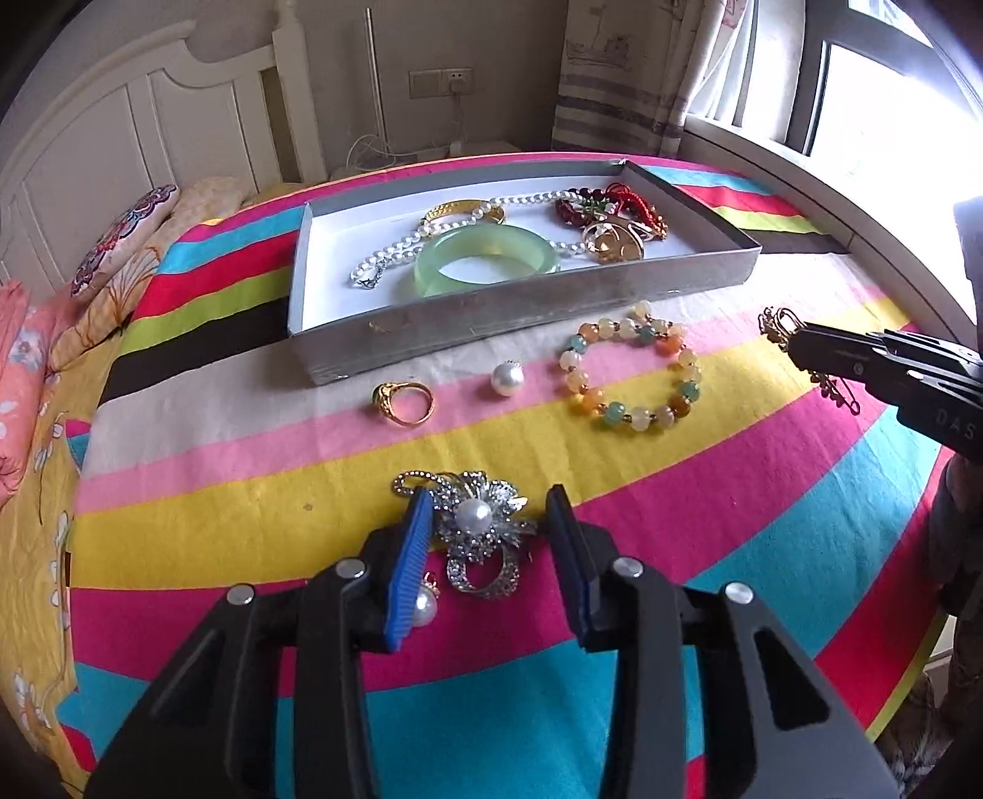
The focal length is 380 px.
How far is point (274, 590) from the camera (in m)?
0.107
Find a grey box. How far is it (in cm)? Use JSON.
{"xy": [349, 345], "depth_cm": 15.0}
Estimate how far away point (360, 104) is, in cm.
71.5
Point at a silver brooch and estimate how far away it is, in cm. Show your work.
Position in the image: (476, 509)
Endpoints: (441, 542), (519, 495)
Apparent size = √((519 − 441)² + (542 − 495)²) = 91 px
Physical size ≈ 3.1 cm
Depth = focal length × physical size ÷ apparent size = 380 × 3.1 ÷ 91 = 12.9 cm
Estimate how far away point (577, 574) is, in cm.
7.7
